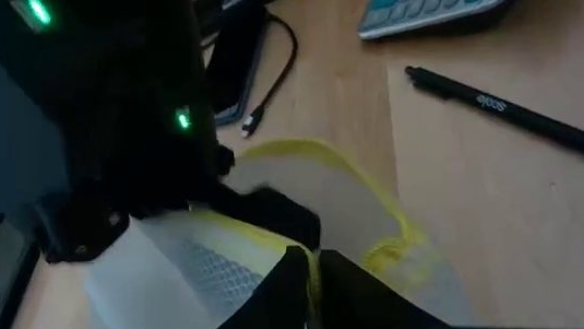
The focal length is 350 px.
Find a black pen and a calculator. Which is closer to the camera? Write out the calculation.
Black pen: at (580, 141), depth ≈ 19.1 cm
Calculator: at (403, 22), depth ≈ 27.7 cm
Depths: 19.1 < 27.7
Answer: black pen
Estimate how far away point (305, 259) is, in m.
0.092
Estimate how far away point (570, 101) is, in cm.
20.9
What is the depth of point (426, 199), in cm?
23.0
